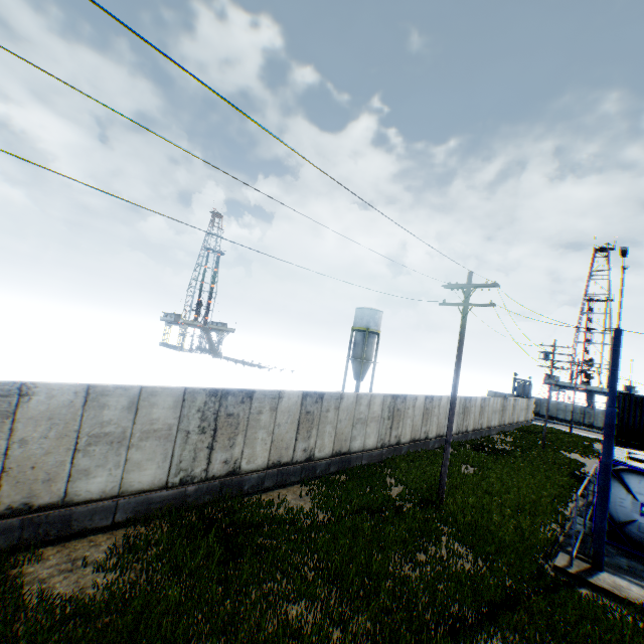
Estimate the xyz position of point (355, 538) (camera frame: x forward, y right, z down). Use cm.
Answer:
(973, 102, 656)

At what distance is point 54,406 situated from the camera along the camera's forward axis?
7527mm

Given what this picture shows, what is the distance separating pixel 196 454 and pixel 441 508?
942cm

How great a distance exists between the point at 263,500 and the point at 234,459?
5.37ft

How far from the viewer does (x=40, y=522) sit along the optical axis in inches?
293

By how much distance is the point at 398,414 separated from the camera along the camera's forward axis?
18734 millimetres

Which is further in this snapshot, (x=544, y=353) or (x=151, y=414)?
(x=544, y=353)

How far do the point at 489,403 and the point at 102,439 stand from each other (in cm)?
3138

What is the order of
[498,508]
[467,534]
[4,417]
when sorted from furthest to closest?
[498,508]
[467,534]
[4,417]

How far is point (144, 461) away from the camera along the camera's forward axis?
899cm

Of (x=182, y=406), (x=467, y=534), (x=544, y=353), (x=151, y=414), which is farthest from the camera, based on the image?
(x=544, y=353)

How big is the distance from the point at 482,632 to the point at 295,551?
4.52m

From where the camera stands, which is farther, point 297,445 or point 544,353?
point 544,353

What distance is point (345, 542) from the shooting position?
9430 mm

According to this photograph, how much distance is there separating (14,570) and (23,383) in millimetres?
3862

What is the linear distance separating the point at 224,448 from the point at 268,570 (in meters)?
4.16

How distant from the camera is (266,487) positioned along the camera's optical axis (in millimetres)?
12055

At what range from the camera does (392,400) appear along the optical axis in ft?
59.6

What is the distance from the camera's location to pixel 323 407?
14.1 metres

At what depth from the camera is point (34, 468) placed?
7336 millimetres

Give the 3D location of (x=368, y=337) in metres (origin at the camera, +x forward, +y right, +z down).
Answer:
(46.75, 6.79, 2.26)

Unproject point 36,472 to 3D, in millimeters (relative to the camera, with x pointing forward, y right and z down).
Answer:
(7363, -6523, 3440)

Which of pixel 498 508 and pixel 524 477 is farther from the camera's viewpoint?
pixel 524 477
